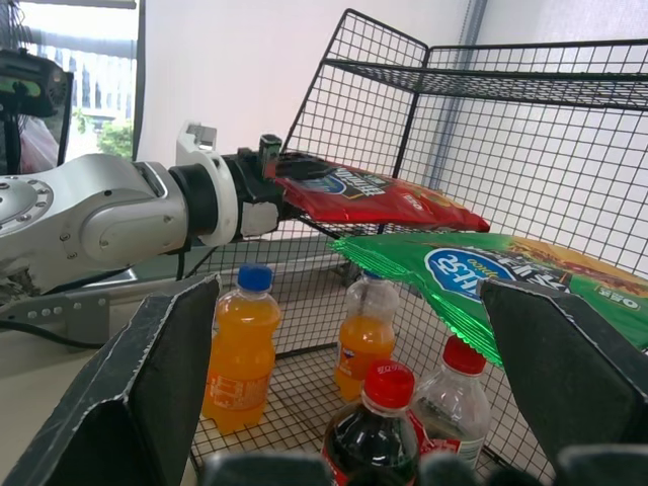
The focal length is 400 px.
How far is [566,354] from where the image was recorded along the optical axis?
0.070 m

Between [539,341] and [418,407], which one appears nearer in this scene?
[539,341]

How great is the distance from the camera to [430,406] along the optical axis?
0.285 m

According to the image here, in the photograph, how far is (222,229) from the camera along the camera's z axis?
0.859 feet

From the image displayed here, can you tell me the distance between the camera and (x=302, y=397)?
1.362ft

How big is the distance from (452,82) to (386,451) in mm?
273

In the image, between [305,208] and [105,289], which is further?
[105,289]

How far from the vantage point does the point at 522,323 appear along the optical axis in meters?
0.084

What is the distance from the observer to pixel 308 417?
391 millimetres

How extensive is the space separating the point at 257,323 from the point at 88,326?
22.6 centimetres

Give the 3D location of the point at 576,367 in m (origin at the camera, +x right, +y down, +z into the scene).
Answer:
(0.044, 0.021, 0.068)

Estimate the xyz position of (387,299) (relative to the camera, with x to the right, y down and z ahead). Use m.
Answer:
(0.070, 0.057, 0.414)

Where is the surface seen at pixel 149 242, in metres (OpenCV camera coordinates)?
(-0.101, -0.001, 0.236)

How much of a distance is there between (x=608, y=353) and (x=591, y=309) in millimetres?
12

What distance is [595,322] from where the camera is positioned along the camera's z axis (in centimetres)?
7.0

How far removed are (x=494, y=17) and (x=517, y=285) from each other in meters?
0.942

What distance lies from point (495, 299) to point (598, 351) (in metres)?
0.032

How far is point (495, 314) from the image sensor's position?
96mm

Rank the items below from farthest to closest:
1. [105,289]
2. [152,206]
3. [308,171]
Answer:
[105,289] > [308,171] > [152,206]

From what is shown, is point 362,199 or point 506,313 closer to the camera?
point 506,313

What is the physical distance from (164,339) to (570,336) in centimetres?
7.1

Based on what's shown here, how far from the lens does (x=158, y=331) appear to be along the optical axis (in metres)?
0.068

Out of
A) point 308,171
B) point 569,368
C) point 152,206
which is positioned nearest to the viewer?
point 569,368
